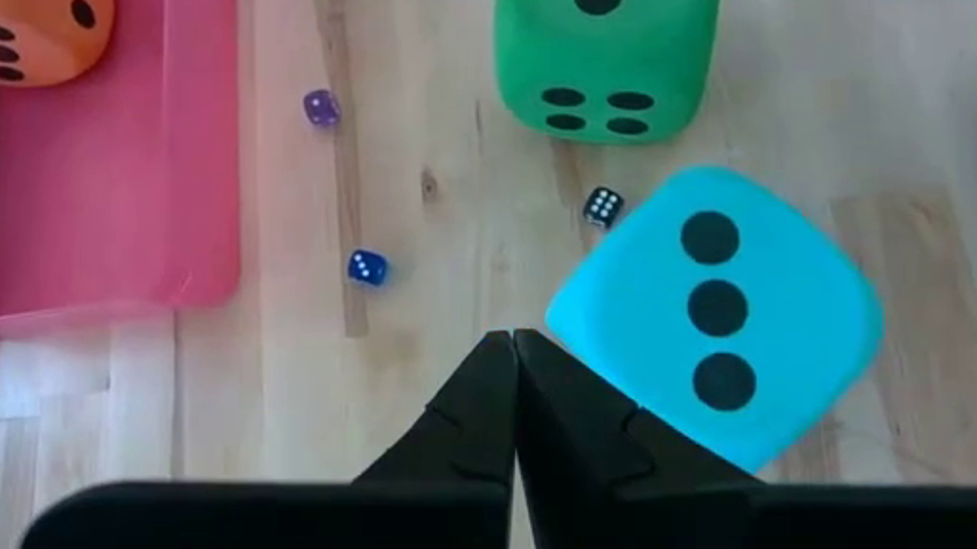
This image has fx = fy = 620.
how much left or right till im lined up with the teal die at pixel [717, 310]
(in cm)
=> Right 6.6 cm
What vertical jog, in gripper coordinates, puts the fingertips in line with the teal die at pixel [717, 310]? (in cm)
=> Down 2.5 cm
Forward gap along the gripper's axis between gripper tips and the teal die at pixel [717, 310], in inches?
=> 2.7 in
